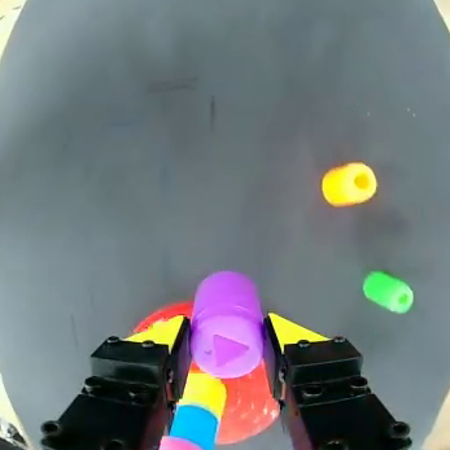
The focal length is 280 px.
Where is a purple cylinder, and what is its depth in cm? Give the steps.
Location: (226, 306)
Endpoints: (192, 324), (261, 324)
Size in the image = 261 - 192 = 69 px
Physical size ≈ 2.7 cm
Distance = focal length × physical size / size in the image = 280 × 2.7 / 69 = 11.0 cm
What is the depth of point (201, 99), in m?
0.243
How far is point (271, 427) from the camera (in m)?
0.252
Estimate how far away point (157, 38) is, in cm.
24.3
